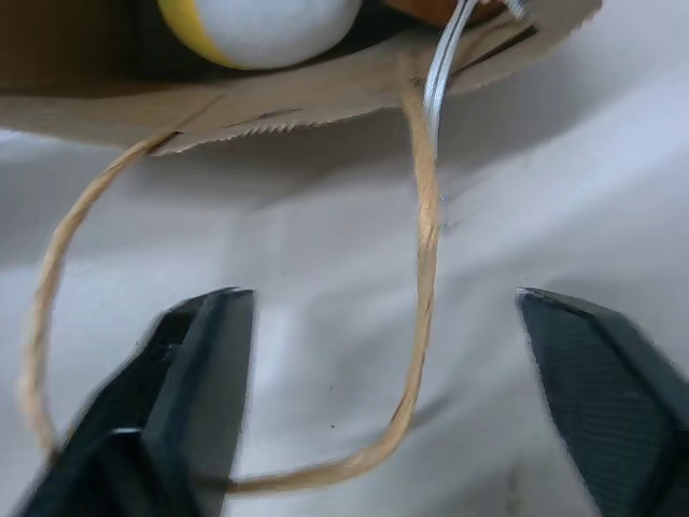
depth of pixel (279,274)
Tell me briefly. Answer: Pixel (279,274) sits about 14.3 cm away.
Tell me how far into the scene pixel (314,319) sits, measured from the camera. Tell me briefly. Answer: Roughly 13.3 cm.
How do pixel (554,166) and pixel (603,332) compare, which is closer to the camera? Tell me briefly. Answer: Pixel (603,332), I think.
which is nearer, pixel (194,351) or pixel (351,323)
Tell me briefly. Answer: Pixel (194,351) sits closer.
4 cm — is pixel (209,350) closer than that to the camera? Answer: no
